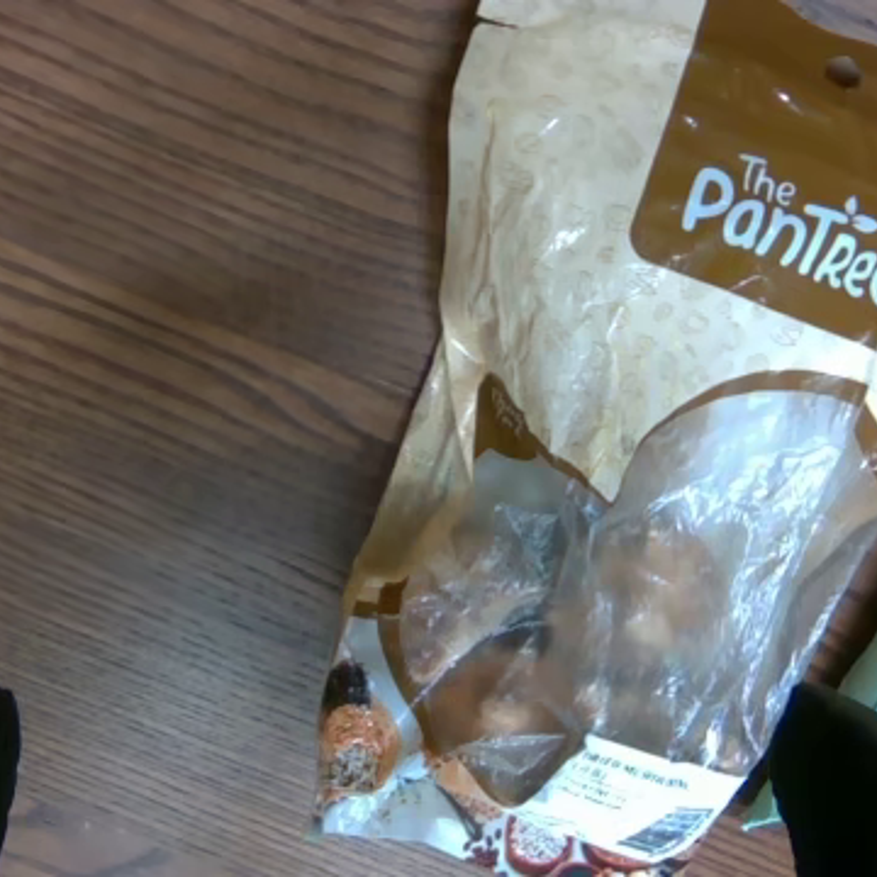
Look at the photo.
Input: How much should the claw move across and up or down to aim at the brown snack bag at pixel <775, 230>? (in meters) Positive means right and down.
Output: 0.080, -0.041
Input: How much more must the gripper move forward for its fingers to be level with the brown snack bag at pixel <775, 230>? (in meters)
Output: 0.090
